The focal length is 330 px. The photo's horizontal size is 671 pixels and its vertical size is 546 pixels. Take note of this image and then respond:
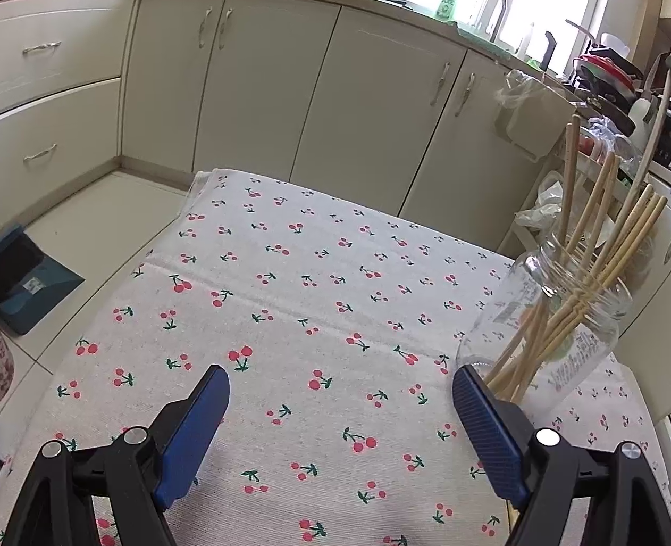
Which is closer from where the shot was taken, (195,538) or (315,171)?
(195,538)

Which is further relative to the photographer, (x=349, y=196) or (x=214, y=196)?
(x=349, y=196)

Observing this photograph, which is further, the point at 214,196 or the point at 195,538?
the point at 214,196

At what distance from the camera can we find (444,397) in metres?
0.20

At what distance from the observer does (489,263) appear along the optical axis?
0.36 meters

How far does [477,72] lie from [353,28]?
1.191 feet

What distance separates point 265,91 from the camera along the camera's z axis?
2.884ft

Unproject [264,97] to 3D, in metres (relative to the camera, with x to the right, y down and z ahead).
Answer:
(-0.218, -0.540, 0.888)

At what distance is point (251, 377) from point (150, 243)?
0.85 m

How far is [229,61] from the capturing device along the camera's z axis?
2.724 ft

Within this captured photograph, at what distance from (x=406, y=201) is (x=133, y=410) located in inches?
38.63

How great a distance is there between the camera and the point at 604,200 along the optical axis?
15.0cm

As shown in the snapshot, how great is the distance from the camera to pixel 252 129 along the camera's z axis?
3.137 feet

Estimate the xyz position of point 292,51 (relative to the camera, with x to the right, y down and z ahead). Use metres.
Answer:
(-0.126, -0.646, 0.795)

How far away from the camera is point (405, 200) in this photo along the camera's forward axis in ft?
3.30

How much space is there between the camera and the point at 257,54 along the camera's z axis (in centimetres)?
80.9

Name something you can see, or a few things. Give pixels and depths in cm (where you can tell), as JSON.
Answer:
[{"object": "glass jar", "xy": [569, 318]}, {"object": "cherry tablecloth", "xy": [288, 308], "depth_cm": 21.7}]

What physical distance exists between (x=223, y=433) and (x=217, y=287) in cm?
10.2
